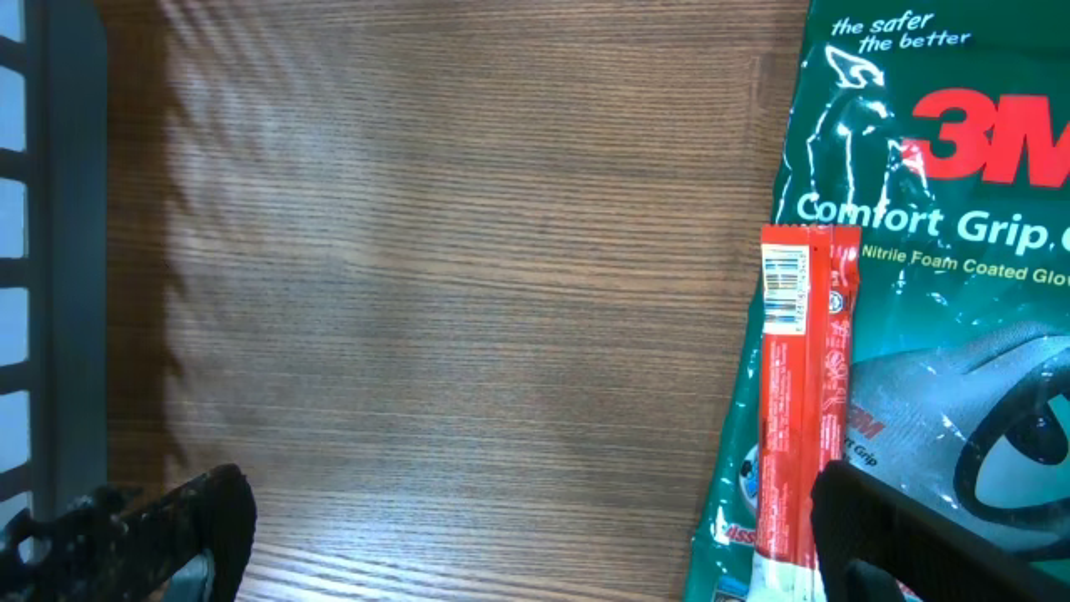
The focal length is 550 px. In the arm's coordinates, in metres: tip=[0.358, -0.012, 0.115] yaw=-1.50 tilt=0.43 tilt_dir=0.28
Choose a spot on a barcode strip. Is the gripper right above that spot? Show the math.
Barcode strip: at (786, 258)
Where the gripper would land: (562, 375)
Offset right in the picture ≈ 0.081 m
Offset up in the picture ≈ 0.047 m
Picture right, in the arm's axes = (cos(yaw), sin(yaw)) = (cos(-1.50), sin(-1.50)) = (0.071, -0.997)
Picture up, in the arm's axes = (-sin(yaw), cos(yaw)) = (0.997, 0.071)
Move = offset right * picture right + offset up * picture up = 0.081 * (0.071, -0.997) + 0.047 * (0.997, 0.071) = (0.053, -0.077) m
New position = tip + move = (0.358, -0.012) + (0.053, -0.077) = (0.411, -0.089) m
Distance to move = sqrt(0.053^2 + (-0.077)^2) = 0.093 m
Lined up (within 0.02 m)? 0.093 >= 0.02, so no
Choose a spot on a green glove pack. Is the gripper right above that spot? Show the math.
Green glove pack: at (927, 144)
Where the gripper would land: (562, 375)
Offset right in the picture ≈ 0.123 m
Offset up in the picture ≈ 0.086 m
Picture right, in the arm's axes = (cos(yaw), sin(yaw)) = (cos(-1.50), sin(-1.50)) = (0.071, -0.997)
Picture up, in the arm's axes = (-sin(yaw), cos(yaw)) = (0.997, 0.071)
Move = offset right * picture right + offset up * picture up = 0.123 * (0.071, -0.997) + 0.086 * (0.997, 0.071) = (0.094, -0.117) m
New position = tip + move = (0.358, -0.012) + (0.094, -0.117) = (0.452, -0.129) m
Distance to move = sqrt(0.094^2 + (-0.117)^2) = 0.150 m
Lined up (within 0.02 m)? 0.150 >= 0.02, so no
